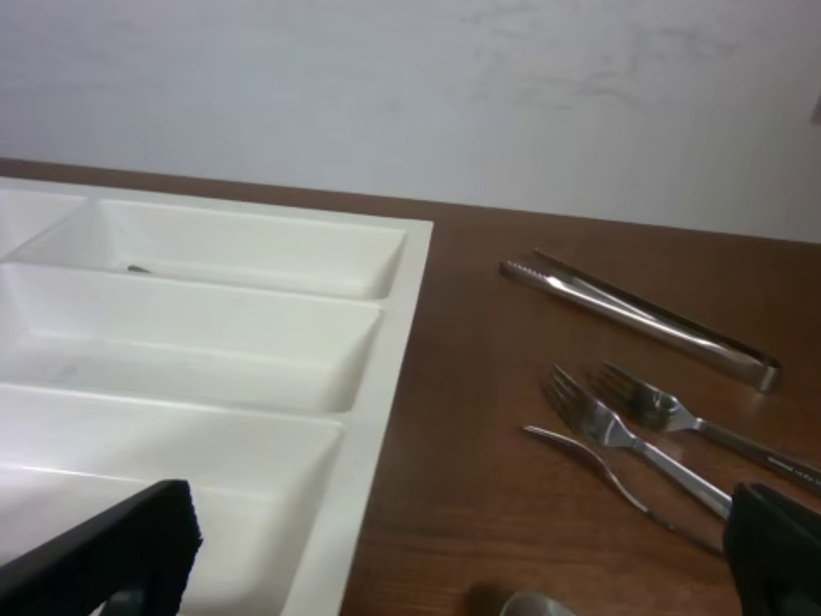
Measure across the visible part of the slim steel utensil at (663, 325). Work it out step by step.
Physical span ~ 20.3 cm
Edges: (535, 268), (779, 377)
Apparent span = sqrt((779 - 535)**2 + (377 - 268)**2) = 267 px
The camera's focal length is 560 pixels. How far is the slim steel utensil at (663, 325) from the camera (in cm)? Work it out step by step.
Distance from the camera = focal length * physical span / apparent span = 560 * 20.3 / 267 = 42.6 cm
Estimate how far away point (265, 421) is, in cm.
25.3
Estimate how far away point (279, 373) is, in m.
0.348
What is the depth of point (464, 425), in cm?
33.1
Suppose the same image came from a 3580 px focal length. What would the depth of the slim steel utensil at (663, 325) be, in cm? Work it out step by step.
Distance from the camera = focal length * physical span / apparent span = 3580 * 20.3 / 267 = 272.2 cm
